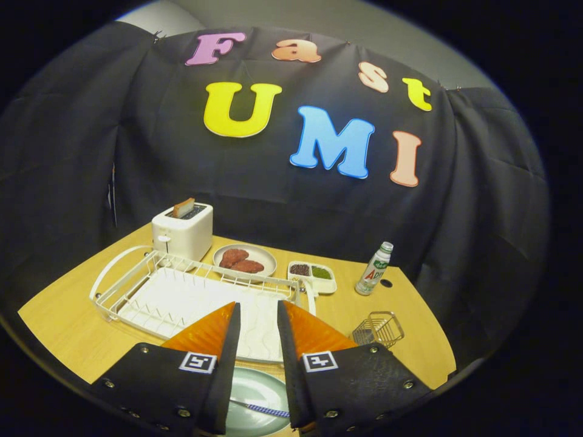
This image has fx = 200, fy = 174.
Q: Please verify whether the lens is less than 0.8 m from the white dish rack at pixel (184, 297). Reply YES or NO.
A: YES.
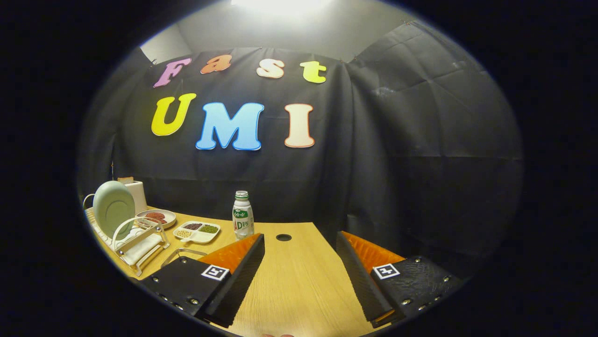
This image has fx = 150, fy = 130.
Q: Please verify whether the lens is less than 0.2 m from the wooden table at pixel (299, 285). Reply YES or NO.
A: NO.
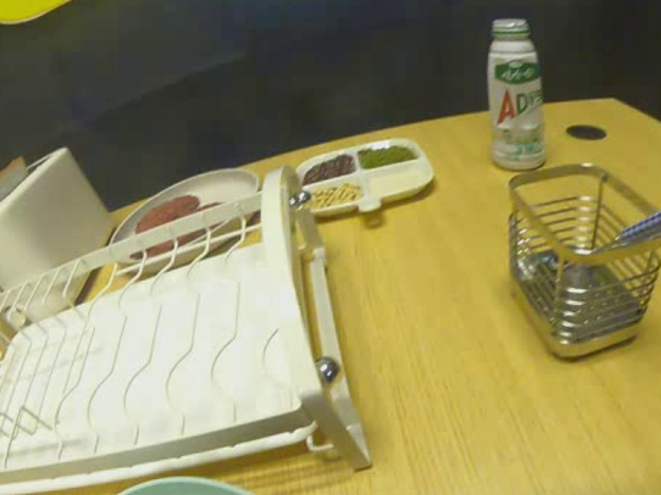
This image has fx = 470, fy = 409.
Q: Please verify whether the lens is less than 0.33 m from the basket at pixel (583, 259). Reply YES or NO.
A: YES.
